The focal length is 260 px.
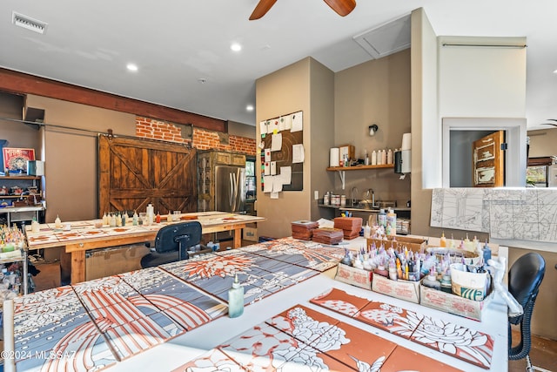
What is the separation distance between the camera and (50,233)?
8.54 ft

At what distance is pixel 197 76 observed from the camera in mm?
4289

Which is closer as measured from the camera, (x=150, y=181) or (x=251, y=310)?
(x=251, y=310)

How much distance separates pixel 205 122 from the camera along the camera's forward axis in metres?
6.57

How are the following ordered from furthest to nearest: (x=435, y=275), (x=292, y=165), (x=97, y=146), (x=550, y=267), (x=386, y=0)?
(x=97, y=146) → (x=292, y=165) → (x=386, y=0) → (x=550, y=267) → (x=435, y=275)

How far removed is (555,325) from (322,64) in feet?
12.7

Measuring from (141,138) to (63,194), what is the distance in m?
1.71

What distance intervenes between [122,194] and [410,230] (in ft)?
16.6

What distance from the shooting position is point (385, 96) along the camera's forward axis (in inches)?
145

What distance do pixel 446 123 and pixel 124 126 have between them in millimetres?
5599

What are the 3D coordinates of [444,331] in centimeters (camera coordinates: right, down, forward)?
(54, 47, 84)

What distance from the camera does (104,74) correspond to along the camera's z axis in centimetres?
420

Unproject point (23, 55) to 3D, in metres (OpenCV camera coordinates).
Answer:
(-3.51, -1.80, 3.57)

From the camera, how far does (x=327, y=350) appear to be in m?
0.74

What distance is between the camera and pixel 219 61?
3.82 metres

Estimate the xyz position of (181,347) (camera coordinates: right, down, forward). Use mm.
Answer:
(-289, 479, 770)

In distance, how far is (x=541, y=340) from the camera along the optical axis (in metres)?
2.23

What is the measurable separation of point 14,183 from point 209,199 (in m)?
3.53

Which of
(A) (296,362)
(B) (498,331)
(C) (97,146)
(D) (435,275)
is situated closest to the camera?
(A) (296,362)

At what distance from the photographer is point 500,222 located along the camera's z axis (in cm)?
235

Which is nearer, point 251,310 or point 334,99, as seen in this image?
point 251,310

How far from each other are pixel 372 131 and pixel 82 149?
5067 millimetres

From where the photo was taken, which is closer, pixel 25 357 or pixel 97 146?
pixel 25 357
